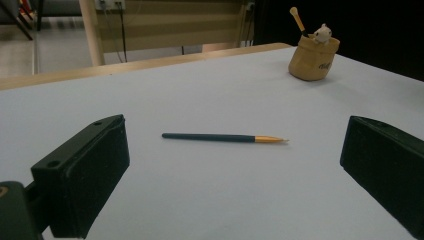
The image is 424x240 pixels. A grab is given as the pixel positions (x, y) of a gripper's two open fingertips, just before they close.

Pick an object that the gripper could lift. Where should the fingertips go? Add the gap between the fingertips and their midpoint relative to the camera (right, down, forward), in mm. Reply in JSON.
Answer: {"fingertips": [[234, 132], [240, 149]], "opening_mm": 30, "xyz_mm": [31, 25, 259]}

